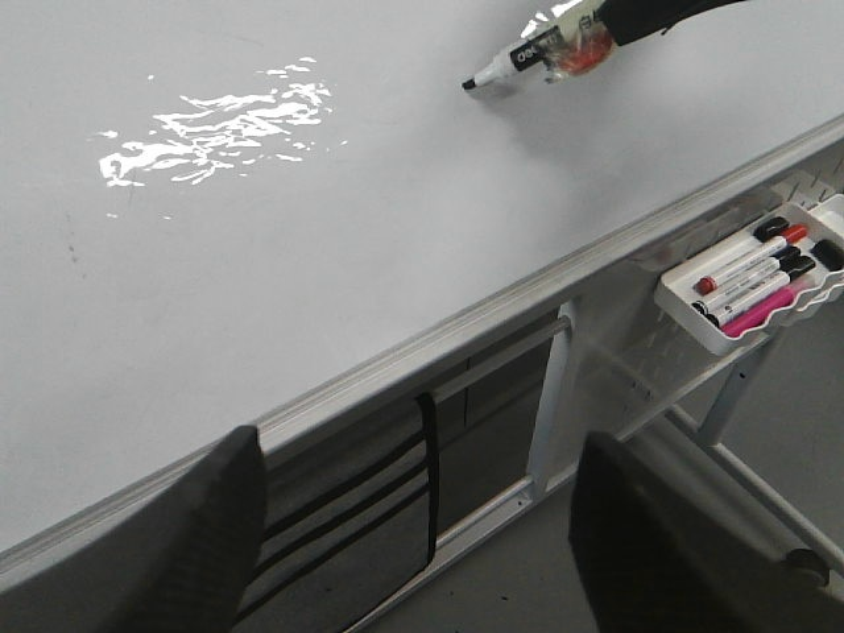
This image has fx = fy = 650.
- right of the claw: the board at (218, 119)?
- No
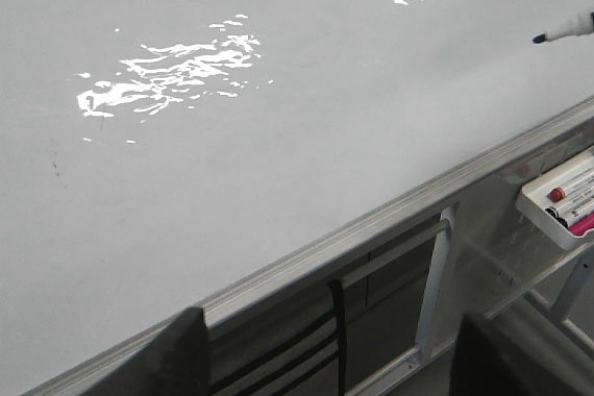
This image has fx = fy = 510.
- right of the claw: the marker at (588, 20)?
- Yes
